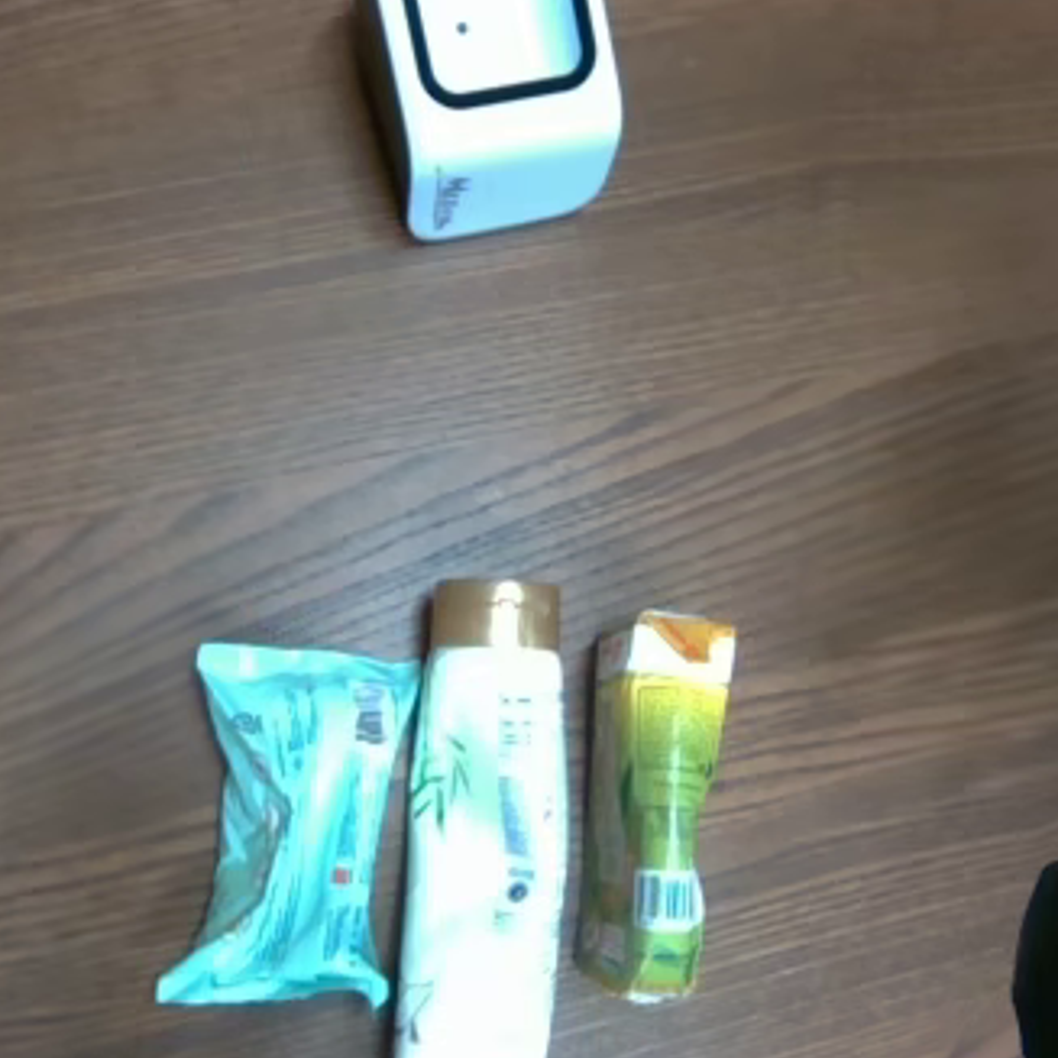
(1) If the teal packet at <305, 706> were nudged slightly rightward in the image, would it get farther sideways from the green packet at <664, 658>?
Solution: no
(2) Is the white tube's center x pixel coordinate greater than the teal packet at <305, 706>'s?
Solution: yes
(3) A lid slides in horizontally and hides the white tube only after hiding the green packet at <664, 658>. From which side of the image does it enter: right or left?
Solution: right
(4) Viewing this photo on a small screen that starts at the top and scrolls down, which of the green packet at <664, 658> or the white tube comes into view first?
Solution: the green packet
